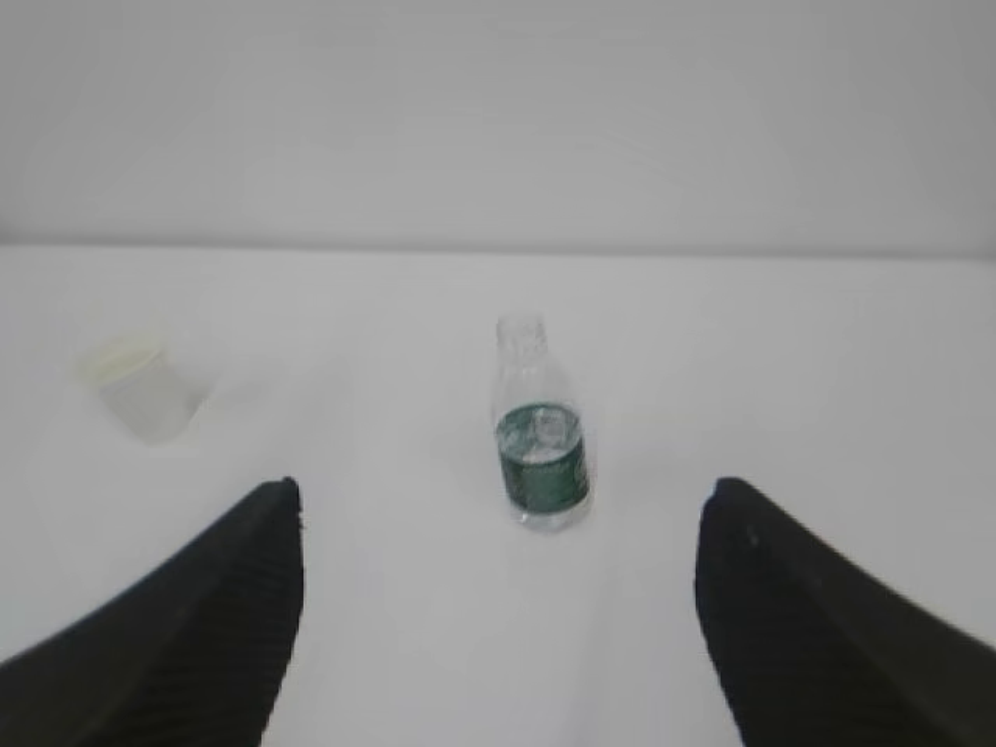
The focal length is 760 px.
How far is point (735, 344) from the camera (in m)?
0.675
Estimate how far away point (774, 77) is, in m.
0.656
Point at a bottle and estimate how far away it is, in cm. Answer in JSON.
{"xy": [534, 408], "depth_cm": 47.8}
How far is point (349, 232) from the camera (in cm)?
85.5
